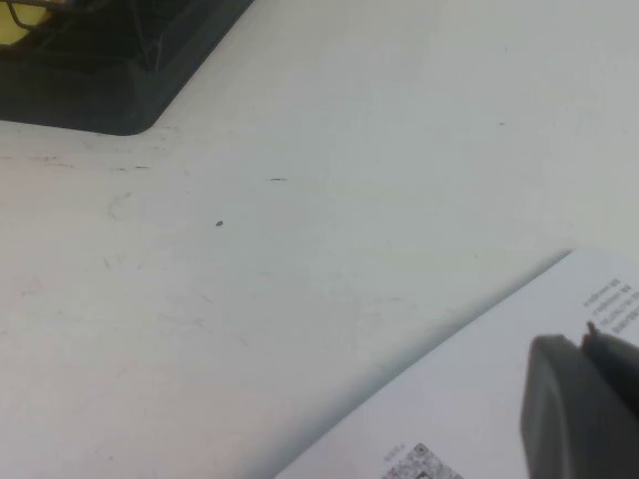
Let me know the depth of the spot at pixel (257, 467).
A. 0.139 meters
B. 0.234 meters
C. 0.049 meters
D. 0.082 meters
B

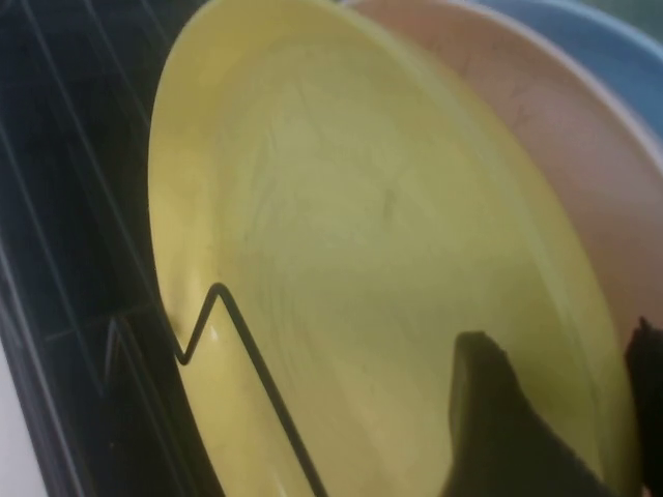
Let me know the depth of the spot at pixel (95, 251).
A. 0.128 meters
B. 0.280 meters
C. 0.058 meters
B

